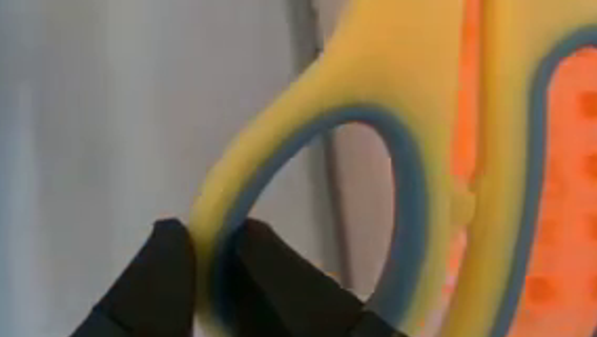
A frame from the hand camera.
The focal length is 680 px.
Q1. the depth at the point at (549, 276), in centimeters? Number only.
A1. 21.2

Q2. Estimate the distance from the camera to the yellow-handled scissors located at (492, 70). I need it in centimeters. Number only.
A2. 9.8

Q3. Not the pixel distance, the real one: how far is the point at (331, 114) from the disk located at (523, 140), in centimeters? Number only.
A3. not found

